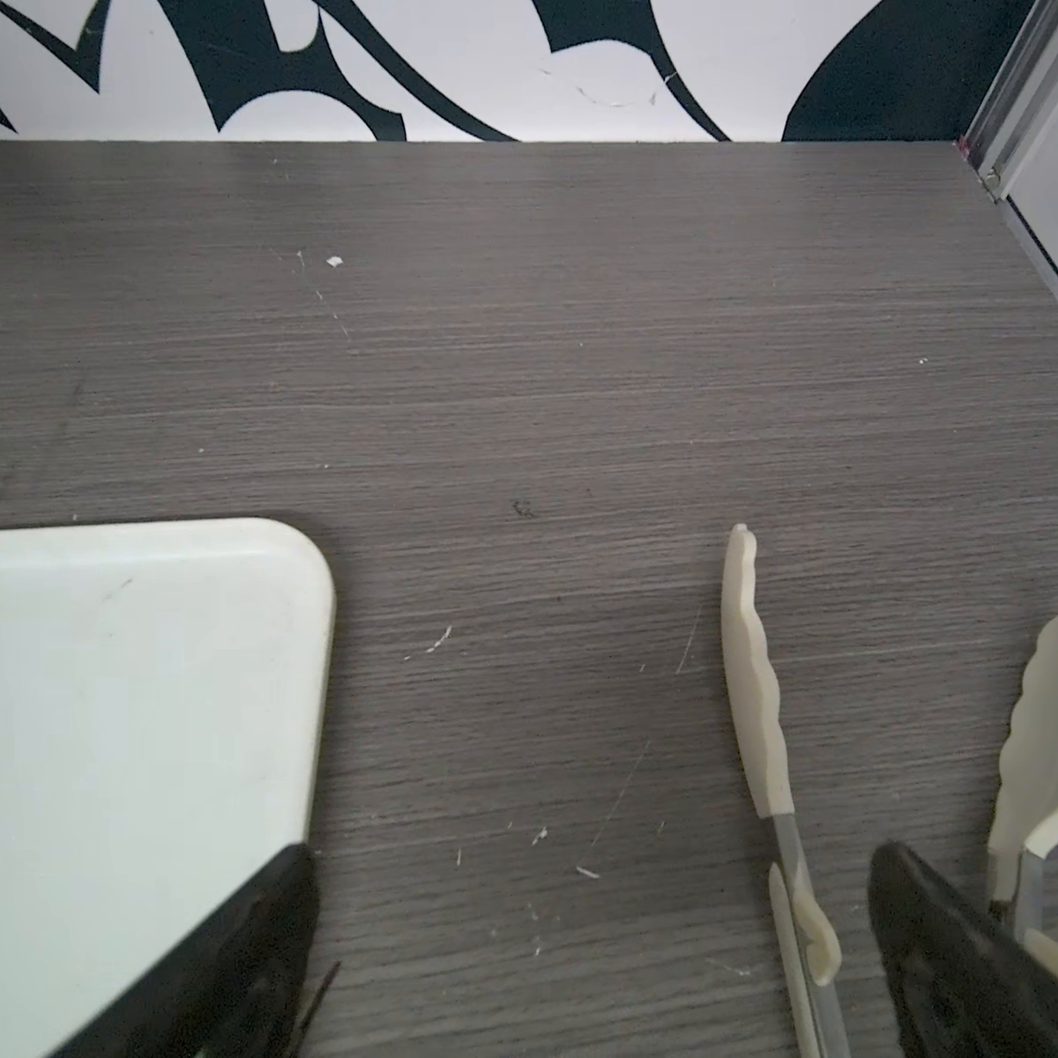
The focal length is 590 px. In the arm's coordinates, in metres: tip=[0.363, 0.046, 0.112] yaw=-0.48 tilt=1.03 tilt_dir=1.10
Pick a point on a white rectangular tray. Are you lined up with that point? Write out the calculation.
White rectangular tray: at (18, 733)
Where the gripper would land, going straight down: (593, 902)
Offset right in the image ~ -0.188 m
Offset up in the image ~ 0.045 m
Image right, in the arm's axes = (cos(yaw), sin(yaw)) = (cos(-0.48), sin(-0.48)) = (0.887, -0.462)
Image up, in the arm's axes = (-sin(yaw), cos(yaw)) = (0.462, 0.887)
Move = offset right * image right + offset up * image up = -0.188 * (0.887, -0.462) + 0.045 * (0.462, 0.887) = (-0.146, 0.127) m
Target = tip + move = (0.363, 0.046) + (-0.146, 0.127) = (0.217, 0.173) m
Distance to move = sqrt((-0.146)**2 + 0.127**2) = 0.194 m
Lined up (within 0.02 m)? 0.194 >= 0.02, so no
